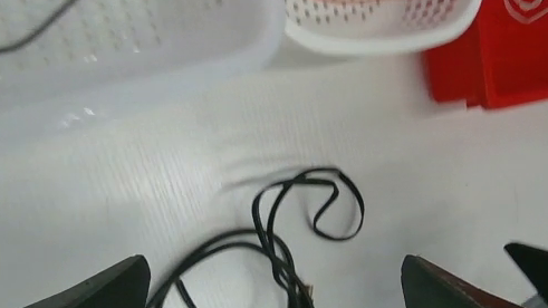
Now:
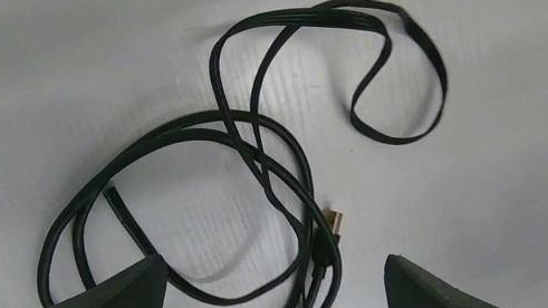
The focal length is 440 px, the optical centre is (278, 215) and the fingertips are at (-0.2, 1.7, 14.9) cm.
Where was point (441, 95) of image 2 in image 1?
[361, 213]
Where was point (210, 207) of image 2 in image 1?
[235, 287]
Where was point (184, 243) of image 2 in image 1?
out of view
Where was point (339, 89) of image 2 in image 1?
[307, 214]
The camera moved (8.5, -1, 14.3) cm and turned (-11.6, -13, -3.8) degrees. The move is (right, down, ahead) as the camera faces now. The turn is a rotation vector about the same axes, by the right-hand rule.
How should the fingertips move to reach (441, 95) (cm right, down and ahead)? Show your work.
Match in image 1: (361, 213)
Lens distortion: small
Corrected for the turn = (361, 213) rotated by (11.6, 13, 3.8) degrees = (477, 128)
Disparity in x = 477 - 441 = 36 px
Pixels from centre = 477 - 278 = 199 px
Depth = (focal length · move right - pixels from centre · move ahead) / disparity = (440 · 8.5 - 199 · 14.3) / 36 = (3740 - 2845.7) / 36 = 894.3 / 36 = 24.8 cm
Right of the camera = (x - centre x) · depth / focal length = (441 - 278) · 24.8 / 440 = 9.2 cm
Down from the camera = (y - centre y) · depth / focal length = (95 - 215) · 24.8 / 440 = -6.8 cm
From the fingertips = (right, down, depth) - fingertips = (9.2, -6.8, 24.8) - (-0.2, 1.7, 14.9) = (9.4, -8.5, 9.9) cm
Between the fingers? no
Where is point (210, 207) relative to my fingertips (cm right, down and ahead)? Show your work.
Match in image 1: (235, 287)
Lens distortion: small
Corrected for the turn = (235, 287) rotated by (11.6, 13, 3.8) degrees = (334, 197)
Disparity in x = 334 - 210 = 124 px
Pixels from centre = 334 - 278 = 56 px
Depth = (focal length · move right - pixels from centre · move ahead) / disparity = (440 · 8.5 - 56 · 14.3) / 124 = (3740 - 800.8) / 124 = 2939.2 / 124 = 23.7 cm
Right of the camera = (x - centre x) · depth / focal length = (210 - 278) · 23.7 / 440 = -3.7 cm
Down from the camera = (y - centre y) · depth / focal length = (207 - 215) · 23.7 / 440 = -0.4 cm
From the fingertips = (right, down, depth) - fingertips = (-3.7, -0.4, 23.7) - (-0.2, 1.7, 14.9) = (-3.5, -2.1, 8.8) cm
Between the fingers? no
